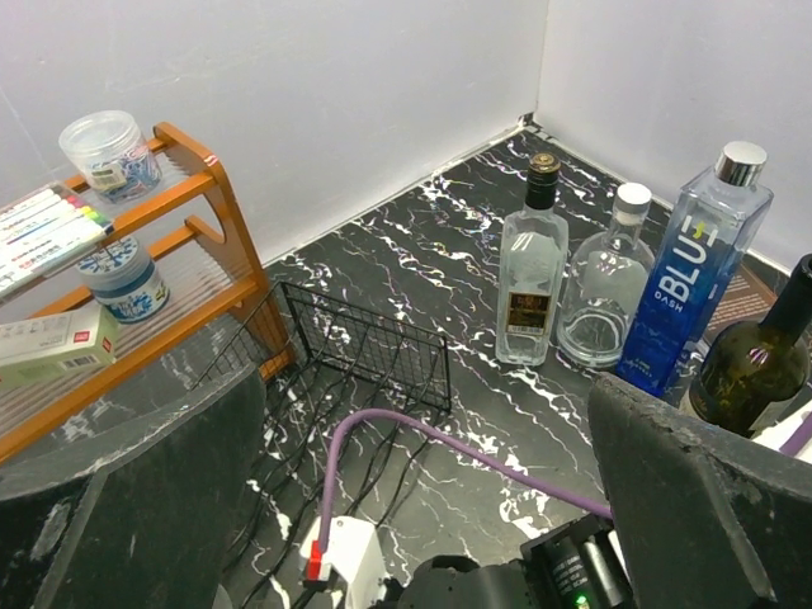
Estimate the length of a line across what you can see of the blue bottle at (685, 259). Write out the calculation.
Physical size ≈ 6.5 cm
Endpoints: (661, 247), (727, 282)
Apparent size = √((727 - 661)² + (282 - 247)²) = 75 px
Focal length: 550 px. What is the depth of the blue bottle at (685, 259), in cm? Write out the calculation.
Depth = focal length × physical size / apparent size = 550 × 6.5 / 75 = 47.7 cm
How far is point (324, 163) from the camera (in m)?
0.82
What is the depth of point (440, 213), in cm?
88.3
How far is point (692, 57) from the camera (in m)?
0.76
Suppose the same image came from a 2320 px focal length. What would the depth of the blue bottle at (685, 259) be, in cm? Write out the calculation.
Depth = focal length × physical size / apparent size = 2320 × 6.5 / 75 = 201.1 cm
